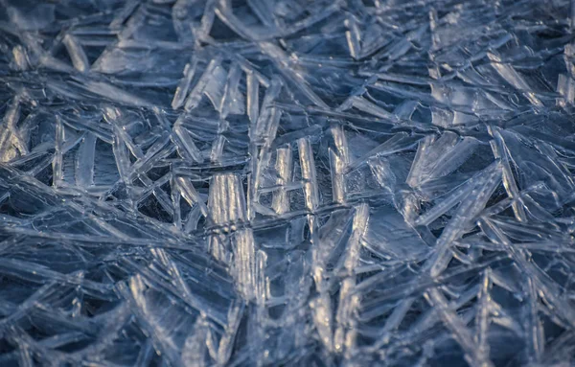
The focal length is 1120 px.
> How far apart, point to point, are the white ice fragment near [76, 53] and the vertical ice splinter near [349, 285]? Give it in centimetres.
31.1 cm.
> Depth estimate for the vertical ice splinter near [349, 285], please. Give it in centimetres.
77.7 cm.
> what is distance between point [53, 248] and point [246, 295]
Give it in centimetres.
15.0 cm.
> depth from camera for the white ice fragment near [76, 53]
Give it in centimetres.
91.5 cm.
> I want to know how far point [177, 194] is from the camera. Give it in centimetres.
85.7 cm.
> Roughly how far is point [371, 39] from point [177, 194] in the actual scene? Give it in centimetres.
20.3 cm.
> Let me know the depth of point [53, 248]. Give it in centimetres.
81.5 cm.
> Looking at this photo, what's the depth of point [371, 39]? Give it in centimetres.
90.9 cm.
